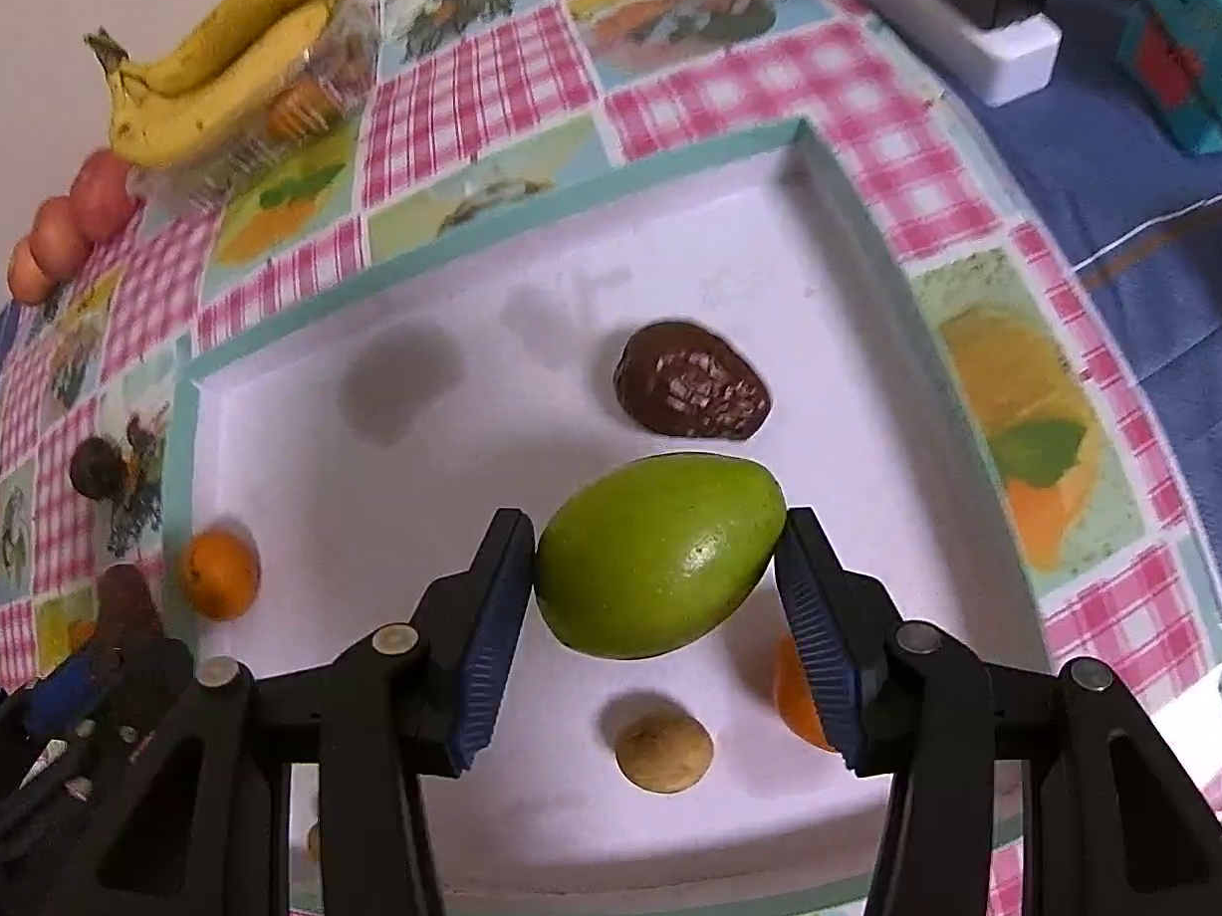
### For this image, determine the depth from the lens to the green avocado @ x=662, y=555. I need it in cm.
9.8 centimeters

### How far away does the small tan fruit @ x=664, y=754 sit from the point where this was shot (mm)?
135 millimeters

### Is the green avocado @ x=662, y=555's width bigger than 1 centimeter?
yes

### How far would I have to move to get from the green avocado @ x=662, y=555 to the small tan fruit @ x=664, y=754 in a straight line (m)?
0.079 meters

